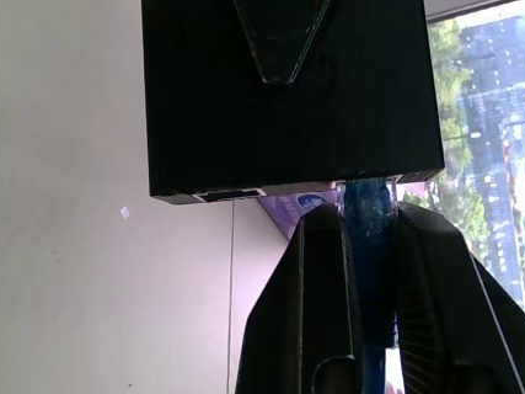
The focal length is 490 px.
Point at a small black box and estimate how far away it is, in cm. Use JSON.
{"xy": [230, 134], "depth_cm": 9.6}
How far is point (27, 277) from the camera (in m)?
0.21
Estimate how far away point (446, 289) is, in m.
0.07
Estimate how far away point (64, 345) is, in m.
0.22
